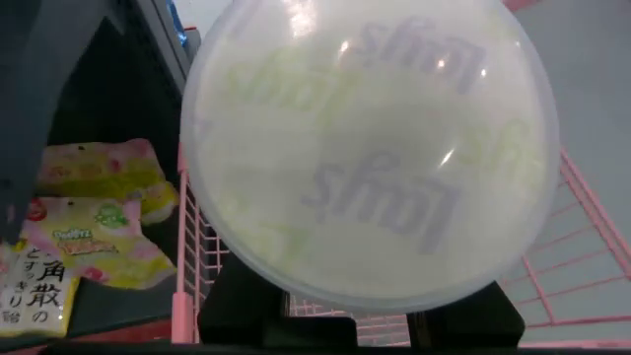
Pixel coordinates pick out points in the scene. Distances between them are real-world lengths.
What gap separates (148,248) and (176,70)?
0.262 m

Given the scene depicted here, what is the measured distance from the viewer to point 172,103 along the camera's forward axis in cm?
48.8

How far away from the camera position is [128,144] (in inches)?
17.46

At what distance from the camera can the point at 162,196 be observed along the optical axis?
532mm

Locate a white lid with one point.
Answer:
(370, 148)

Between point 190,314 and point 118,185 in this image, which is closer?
point 190,314

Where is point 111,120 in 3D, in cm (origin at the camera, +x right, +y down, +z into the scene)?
(-31.2, -8.9, 49.7)

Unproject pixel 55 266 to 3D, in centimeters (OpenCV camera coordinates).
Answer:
(-41.4, 14.2, 51.6)

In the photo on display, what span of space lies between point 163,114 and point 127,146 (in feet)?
0.258

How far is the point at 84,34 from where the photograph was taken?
269mm

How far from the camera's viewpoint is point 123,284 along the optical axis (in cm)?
50.0

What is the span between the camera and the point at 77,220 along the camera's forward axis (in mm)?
402

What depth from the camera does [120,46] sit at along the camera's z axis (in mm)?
397

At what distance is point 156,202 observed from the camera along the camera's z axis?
53.3cm

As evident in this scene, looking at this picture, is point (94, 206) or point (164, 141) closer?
point (94, 206)

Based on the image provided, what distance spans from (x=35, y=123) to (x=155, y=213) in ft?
1.245

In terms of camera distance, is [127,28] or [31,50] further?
[127,28]

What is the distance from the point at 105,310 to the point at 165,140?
0.938ft
